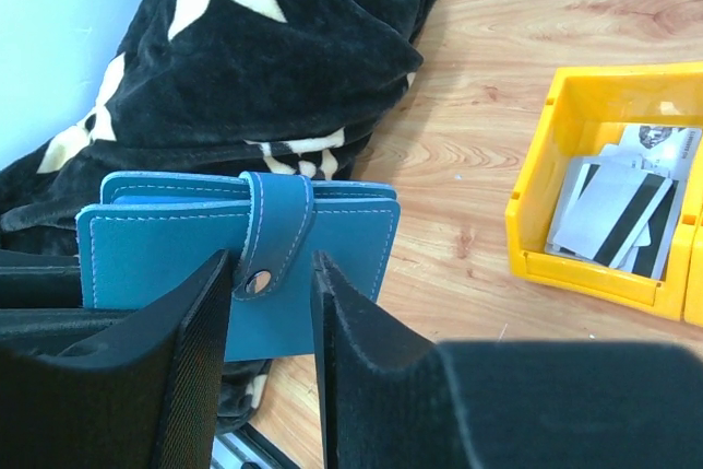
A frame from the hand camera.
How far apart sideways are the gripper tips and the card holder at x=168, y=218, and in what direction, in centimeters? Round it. left: 3 centimeters
